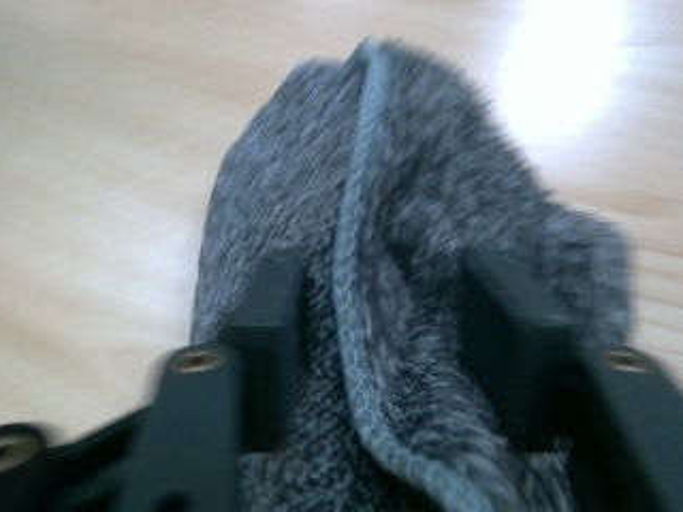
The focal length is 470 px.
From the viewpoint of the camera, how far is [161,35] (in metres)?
0.211

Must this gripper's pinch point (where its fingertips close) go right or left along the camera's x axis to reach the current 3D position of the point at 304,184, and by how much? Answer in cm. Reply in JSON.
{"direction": "left", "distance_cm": 2.3}

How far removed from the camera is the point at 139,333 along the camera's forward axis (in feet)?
0.466

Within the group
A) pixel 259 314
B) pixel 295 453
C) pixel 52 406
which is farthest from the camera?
pixel 52 406

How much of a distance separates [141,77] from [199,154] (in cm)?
5.3

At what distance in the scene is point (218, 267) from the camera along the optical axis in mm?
145

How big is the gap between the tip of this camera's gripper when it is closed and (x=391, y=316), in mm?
19

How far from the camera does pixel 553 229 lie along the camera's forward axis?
0.157 meters

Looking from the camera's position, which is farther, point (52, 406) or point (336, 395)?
point (52, 406)

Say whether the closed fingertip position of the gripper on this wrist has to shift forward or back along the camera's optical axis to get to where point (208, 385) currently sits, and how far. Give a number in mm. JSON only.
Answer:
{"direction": "back", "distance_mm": 51}

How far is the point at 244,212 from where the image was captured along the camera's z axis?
162mm

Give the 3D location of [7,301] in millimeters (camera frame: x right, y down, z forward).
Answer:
(-106, 15, 147)

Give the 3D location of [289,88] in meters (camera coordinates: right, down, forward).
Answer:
(-0.021, -0.068, 0.189)

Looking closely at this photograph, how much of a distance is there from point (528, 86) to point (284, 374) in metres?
0.178

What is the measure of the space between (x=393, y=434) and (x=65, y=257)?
0.125m

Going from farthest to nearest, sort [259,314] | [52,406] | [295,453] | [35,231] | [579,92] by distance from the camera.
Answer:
[579,92], [35,231], [52,406], [295,453], [259,314]

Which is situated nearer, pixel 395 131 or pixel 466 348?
pixel 466 348

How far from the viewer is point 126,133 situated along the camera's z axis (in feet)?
0.596

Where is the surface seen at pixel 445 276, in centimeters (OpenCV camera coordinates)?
(3.1, 0.6, 13.8)

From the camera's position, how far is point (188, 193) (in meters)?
0.168

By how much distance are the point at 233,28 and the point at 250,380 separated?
0.629 ft

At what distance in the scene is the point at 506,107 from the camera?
192mm

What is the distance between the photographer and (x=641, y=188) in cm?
17.2

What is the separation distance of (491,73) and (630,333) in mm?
125

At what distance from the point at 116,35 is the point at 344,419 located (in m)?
0.203

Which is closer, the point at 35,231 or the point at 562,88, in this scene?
the point at 35,231

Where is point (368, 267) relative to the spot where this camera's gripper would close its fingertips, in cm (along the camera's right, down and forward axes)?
(-0.2, -0.3, 2.1)
